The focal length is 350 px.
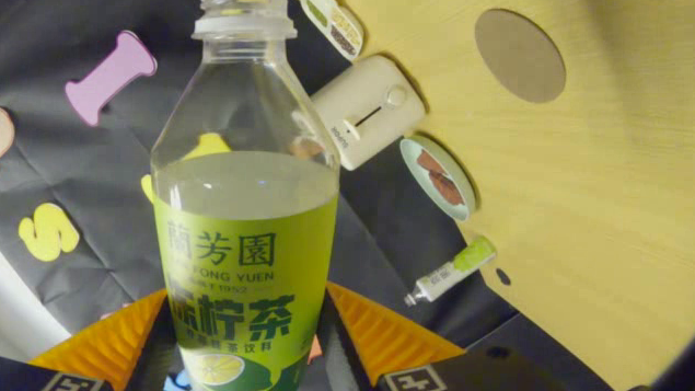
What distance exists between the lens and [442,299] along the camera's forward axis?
0.916 meters

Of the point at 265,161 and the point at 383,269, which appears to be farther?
the point at 383,269

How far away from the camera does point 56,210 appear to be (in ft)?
2.430

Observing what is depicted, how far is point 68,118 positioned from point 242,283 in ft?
3.072

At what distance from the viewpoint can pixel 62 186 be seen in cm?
73.1

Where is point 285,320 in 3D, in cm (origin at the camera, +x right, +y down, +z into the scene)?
(-1.7, 4.5, 10.3)

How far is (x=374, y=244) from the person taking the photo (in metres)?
0.868

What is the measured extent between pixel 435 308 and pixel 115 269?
2.955 feet

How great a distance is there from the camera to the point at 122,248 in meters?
0.807

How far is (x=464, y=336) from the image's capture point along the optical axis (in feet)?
3.047

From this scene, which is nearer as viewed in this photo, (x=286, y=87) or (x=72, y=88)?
(x=286, y=87)

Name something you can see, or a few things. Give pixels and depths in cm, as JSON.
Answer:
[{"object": "uncapped bottle", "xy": [245, 225], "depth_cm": 8.4}]

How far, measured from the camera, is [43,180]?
71.4cm

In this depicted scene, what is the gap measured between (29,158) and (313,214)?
3.471 feet

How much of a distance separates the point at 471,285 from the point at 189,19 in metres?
1.064

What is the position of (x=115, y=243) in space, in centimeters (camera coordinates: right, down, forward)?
(-61.0, 17.5, 80.1)

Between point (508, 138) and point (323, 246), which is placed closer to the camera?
point (323, 246)

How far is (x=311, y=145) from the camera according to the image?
9.5 centimetres
